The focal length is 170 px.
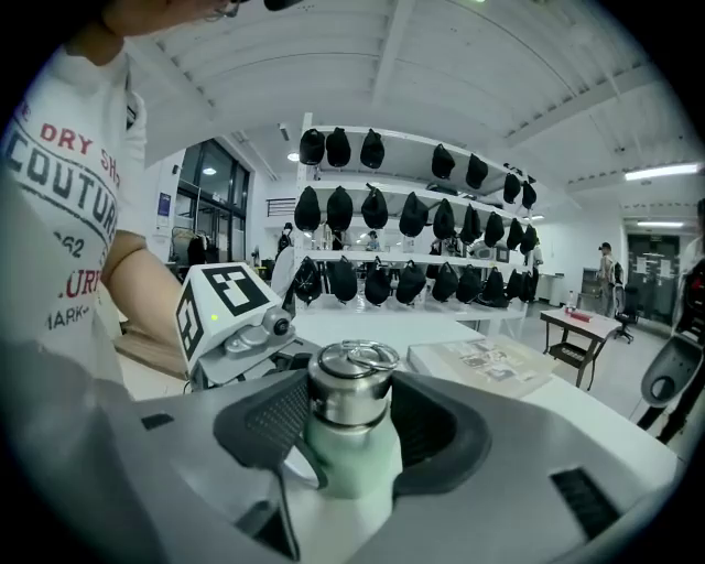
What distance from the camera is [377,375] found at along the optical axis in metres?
0.096

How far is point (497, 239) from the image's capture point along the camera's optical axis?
3.116 ft

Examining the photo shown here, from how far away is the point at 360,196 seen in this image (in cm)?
98.2

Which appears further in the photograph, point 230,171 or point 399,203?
point 230,171

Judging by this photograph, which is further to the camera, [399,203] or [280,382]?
[399,203]

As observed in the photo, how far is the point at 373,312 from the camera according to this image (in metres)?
1.014

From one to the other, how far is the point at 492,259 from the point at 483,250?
0.130 m

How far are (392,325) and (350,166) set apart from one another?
55.18 inches

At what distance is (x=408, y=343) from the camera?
1.330ft

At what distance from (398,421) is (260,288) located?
0.161m

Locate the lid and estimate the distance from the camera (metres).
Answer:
[349, 386], 0.089 metres

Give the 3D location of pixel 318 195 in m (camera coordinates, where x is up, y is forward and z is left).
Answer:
(0.577, 0.952, 0.213)

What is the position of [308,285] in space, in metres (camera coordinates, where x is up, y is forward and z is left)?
(0.008, 0.908, 0.245)

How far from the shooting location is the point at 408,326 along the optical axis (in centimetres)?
52.2

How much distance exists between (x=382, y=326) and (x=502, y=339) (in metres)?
0.338

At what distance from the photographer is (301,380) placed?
93 mm

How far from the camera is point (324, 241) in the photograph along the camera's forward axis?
0.959 m

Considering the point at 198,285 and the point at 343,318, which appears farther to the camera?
the point at 343,318
